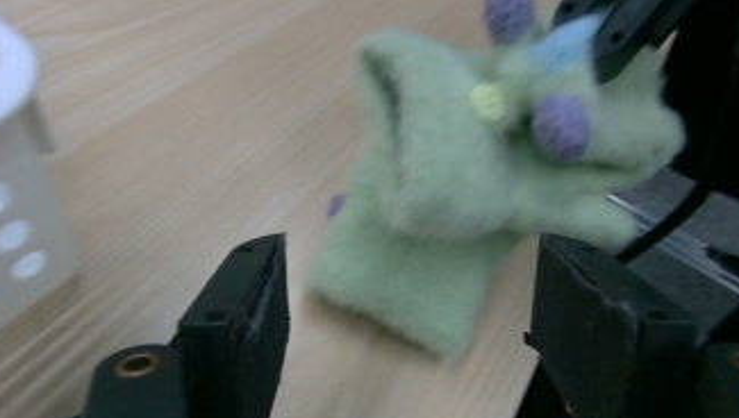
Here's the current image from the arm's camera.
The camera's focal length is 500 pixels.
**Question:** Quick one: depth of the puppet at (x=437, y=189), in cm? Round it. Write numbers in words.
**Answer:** Twelve centimetres.

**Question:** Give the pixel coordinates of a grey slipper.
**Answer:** No grey slipper in this image.

